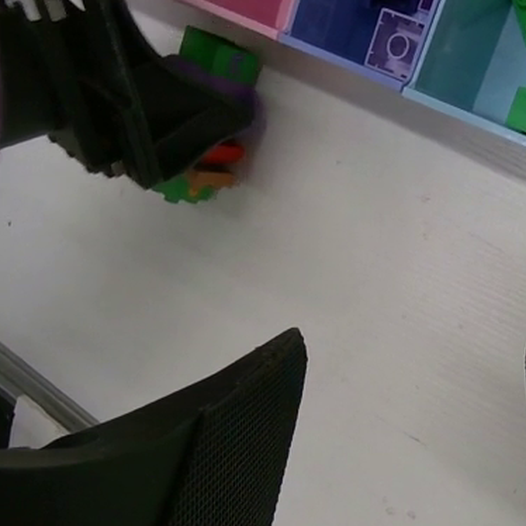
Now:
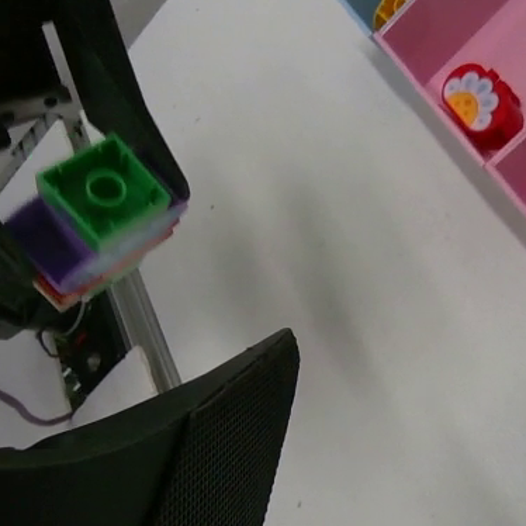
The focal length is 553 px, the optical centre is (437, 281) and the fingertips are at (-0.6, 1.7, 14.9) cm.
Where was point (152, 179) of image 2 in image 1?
out of view
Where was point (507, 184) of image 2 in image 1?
[211, 4]
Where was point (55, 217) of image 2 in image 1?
out of view
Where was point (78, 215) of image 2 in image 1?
out of view
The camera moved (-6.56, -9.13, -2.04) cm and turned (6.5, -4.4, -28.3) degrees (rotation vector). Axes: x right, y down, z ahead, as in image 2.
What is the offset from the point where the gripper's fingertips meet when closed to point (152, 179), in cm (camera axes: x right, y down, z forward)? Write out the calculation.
Same point in image 1: out of view, so can't triangulate
Estimated depth ≈ 21.3 cm
Right of the camera = (x − centre x) × depth ÷ focal length = (152 − 437) × 21.3 ÷ 553 = -11.0 cm
Down from the camera = (y − centre y) × depth ÷ focal length = (179 − 281) × 21.3 ÷ 553 = -3.9 cm
From the fingertips = (right, down, depth) − fingertips = (-11.0, -3.9, 21.3) − (-0.6, 1.7, 14.9) = (-10.4, -5.6, 6.4) cm
Between the fingers? no
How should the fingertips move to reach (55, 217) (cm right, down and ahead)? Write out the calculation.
Same point in image 1: out of view, so can't triangulate
Estimated depth ≈ 20.7 cm
Right of the camera ≈ -14.5 cm
Down from the camera ≈ -2.4 cm
From the fingertips = (right, down, depth) − fingertips = (-14.5, -2.4, 20.7) − (-0.6, 1.7, 14.9) = (-13.9, -4.1, 5.8) cm
Between the fingers? no
